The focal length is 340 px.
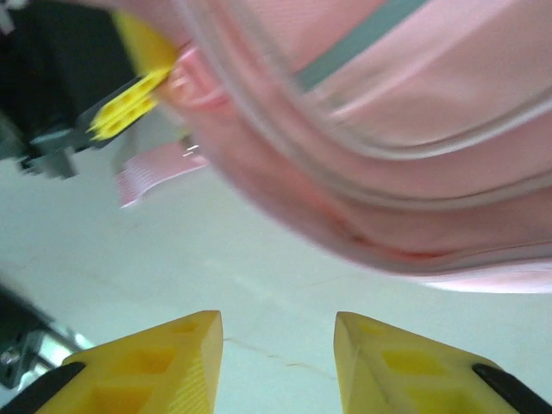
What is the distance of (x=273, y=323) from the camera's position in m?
0.22

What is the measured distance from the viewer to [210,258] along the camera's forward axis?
0.777 ft

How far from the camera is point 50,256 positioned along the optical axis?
0.937 ft

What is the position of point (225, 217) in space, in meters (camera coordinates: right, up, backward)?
(-0.033, -0.007, -0.232)

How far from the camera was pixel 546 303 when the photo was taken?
0.17m

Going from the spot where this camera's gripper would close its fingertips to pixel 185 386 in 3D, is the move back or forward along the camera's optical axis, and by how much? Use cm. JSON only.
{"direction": "back", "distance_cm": 3.2}

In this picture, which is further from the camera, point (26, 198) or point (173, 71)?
point (26, 198)

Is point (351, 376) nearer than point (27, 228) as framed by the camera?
Yes

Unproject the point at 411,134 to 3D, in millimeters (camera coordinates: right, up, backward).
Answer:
(57, 30, -139)

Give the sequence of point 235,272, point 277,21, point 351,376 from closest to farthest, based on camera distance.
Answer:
1. point 351,376
2. point 277,21
3. point 235,272

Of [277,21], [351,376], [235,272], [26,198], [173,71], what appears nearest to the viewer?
[351,376]

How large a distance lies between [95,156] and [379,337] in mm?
261

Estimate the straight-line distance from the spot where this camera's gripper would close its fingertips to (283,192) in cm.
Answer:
7.8

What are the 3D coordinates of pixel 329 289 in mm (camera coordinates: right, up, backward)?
(35, -51, -211)

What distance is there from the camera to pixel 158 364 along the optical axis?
7.4 cm

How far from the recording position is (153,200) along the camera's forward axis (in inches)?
9.86

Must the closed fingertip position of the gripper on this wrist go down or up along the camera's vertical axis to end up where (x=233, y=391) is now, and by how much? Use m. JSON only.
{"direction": "down", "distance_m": 0.095}

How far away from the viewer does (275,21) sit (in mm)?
147

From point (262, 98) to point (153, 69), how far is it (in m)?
0.06

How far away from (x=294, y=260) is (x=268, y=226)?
2.8 centimetres

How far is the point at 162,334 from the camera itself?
77 mm

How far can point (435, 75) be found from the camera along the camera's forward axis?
13.1 centimetres

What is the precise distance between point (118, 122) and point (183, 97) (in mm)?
41

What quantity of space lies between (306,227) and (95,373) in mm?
106

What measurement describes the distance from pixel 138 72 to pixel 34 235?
208mm

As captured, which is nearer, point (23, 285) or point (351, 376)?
point (351, 376)

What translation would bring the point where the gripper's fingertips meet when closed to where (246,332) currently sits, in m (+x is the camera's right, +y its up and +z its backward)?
(-0.020, -0.052, -0.136)
